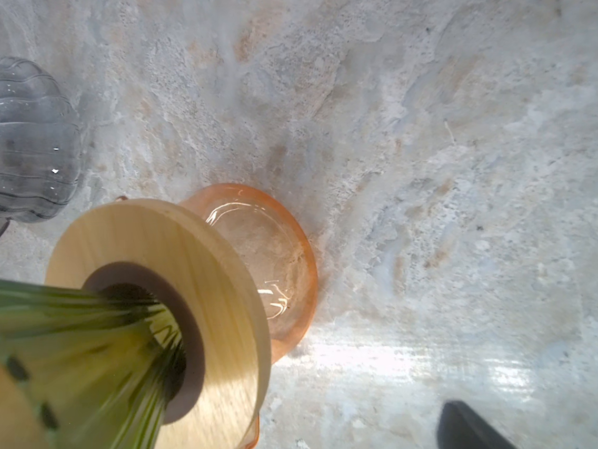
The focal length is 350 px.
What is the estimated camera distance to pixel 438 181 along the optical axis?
181 millimetres

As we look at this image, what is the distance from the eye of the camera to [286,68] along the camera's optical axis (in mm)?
194

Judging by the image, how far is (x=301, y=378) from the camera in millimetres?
226

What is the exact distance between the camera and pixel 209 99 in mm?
212

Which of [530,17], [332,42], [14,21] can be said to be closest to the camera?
[530,17]

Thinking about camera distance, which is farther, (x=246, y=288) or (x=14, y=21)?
(x=14, y=21)

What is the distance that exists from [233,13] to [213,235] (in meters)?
0.14

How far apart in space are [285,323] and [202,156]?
0.366 feet

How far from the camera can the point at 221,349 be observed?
0.12 metres

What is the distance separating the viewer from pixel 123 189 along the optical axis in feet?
0.81

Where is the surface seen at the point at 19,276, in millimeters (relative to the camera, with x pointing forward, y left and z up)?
(301, 252, -43)

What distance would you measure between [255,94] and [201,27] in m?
0.05

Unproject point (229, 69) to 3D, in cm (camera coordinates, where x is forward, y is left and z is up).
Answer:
(20.5, 4.2, 8.6)

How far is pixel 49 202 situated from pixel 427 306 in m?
0.25

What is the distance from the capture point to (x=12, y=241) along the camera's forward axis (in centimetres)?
29.6

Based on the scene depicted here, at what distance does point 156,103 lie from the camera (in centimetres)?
22.5

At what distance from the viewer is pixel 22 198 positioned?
222 mm

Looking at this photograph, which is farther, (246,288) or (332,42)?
(332,42)

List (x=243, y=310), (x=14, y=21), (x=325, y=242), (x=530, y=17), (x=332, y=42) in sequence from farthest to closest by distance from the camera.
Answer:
1. (x=14, y=21)
2. (x=325, y=242)
3. (x=332, y=42)
4. (x=530, y=17)
5. (x=243, y=310)

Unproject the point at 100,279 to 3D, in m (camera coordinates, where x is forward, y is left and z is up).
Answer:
(0.129, 0.075, -0.019)

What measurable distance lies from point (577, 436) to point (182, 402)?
189 millimetres

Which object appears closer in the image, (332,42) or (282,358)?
(332,42)

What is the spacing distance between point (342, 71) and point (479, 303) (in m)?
0.13
